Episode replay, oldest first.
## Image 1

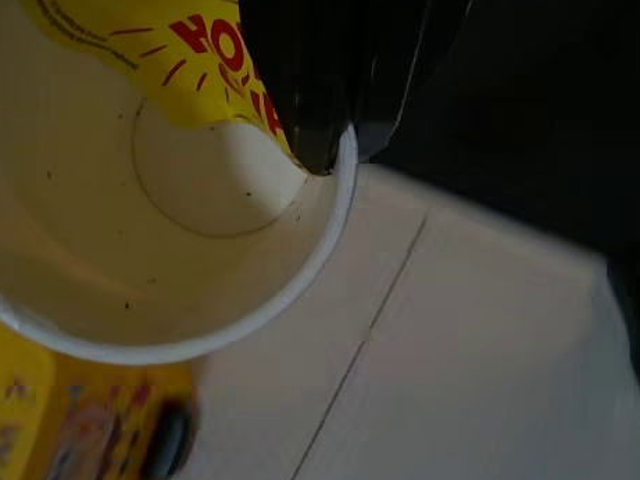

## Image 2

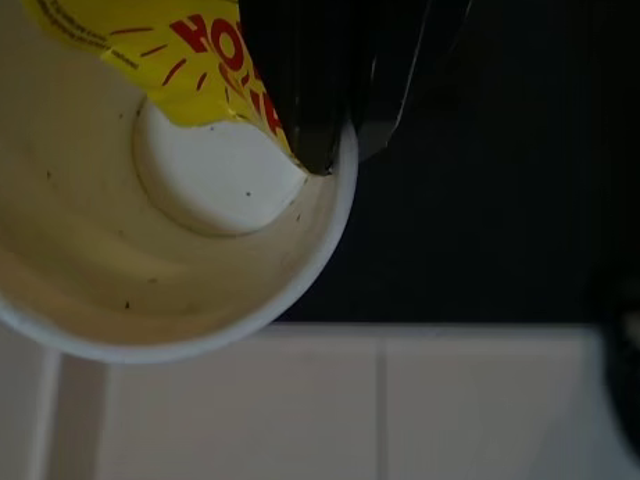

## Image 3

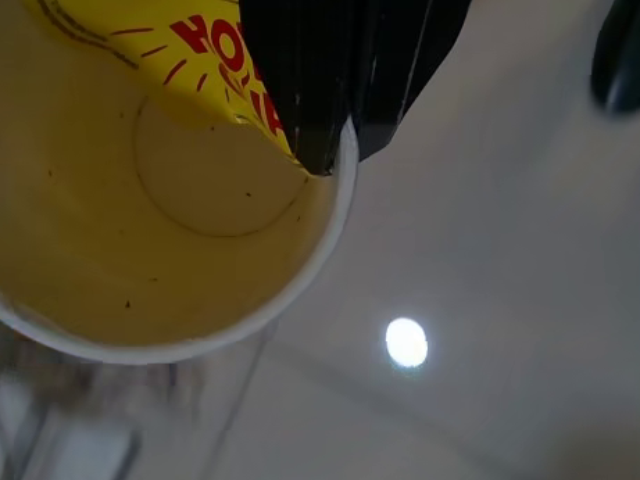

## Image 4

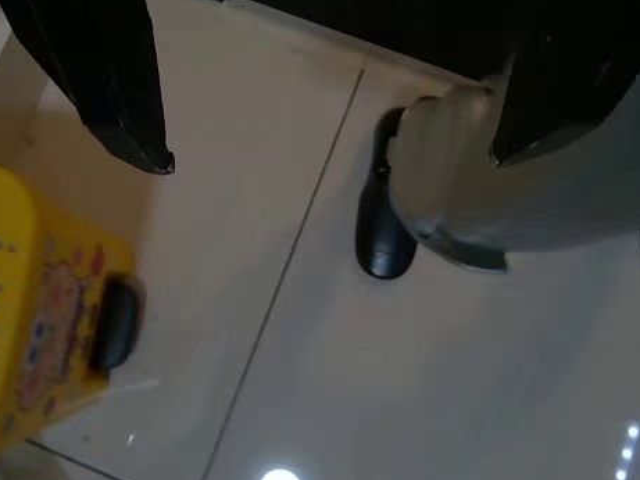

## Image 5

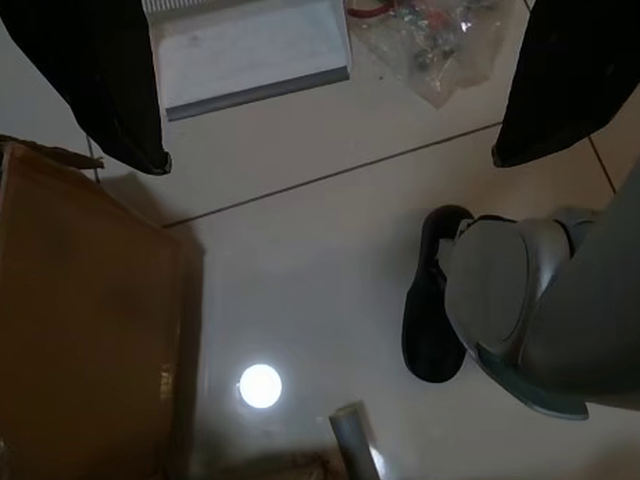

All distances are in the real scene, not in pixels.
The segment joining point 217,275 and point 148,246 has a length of 11.8 cm.
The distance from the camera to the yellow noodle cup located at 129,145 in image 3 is 16.3 cm.
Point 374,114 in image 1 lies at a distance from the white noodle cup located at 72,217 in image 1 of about 9.6 cm.
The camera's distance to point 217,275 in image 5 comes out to 62.5 cm.
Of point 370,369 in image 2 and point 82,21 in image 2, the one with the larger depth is point 370,369 in image 2.
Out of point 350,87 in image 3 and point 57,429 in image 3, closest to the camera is point 350,87 in image 3.
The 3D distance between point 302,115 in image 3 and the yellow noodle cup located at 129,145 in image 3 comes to 9.7 cm.
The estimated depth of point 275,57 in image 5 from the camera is 62.5 cm.
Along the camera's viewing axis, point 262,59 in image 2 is 7.0 cm out.
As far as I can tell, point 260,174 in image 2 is 15.1 cm from the camera.
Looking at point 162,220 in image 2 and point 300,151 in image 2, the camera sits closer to point 300,151 in image 2.
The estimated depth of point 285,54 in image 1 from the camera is 7.1 cm.
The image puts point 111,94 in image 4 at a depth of 8.1 cm.
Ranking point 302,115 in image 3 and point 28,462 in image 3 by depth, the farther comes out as point 28,462 in image 3.
